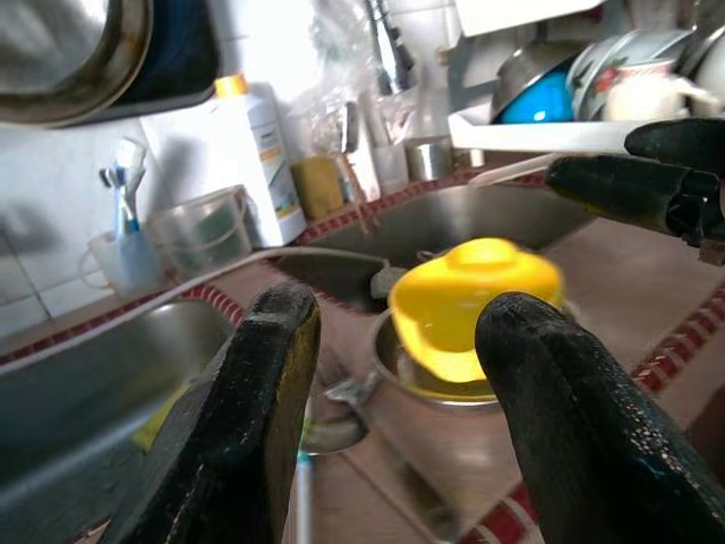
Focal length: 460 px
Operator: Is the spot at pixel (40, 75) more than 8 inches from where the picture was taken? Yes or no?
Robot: yes
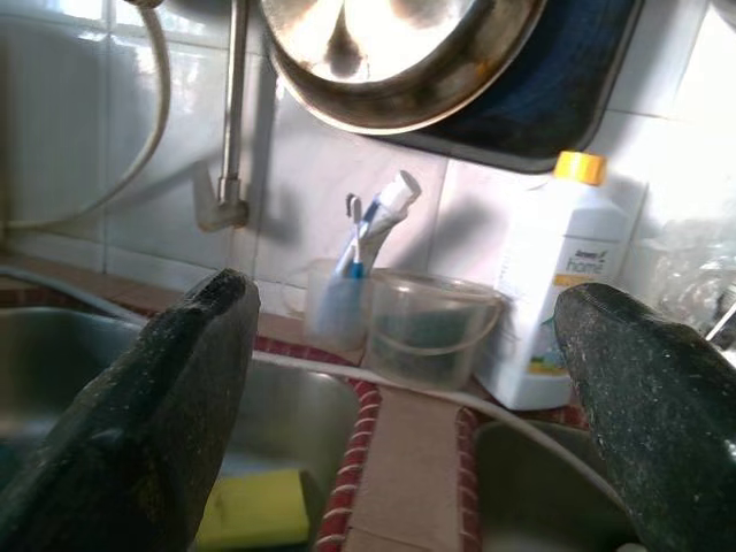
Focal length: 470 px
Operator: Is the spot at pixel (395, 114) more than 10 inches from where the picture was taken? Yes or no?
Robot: yes
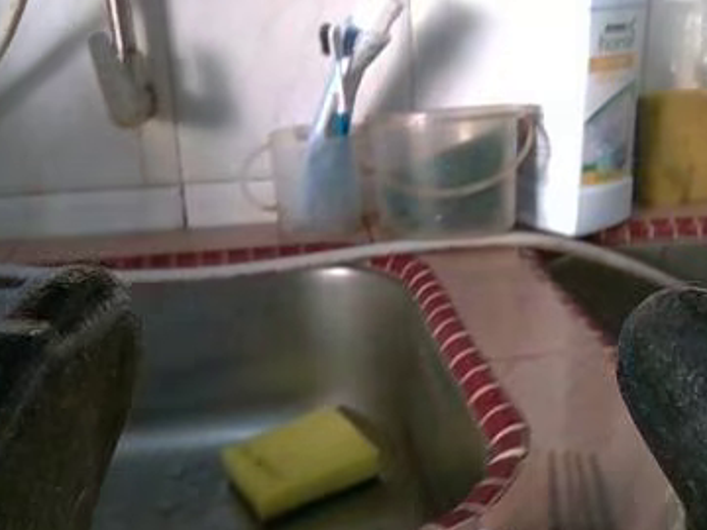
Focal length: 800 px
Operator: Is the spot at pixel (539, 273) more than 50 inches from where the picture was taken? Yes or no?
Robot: no
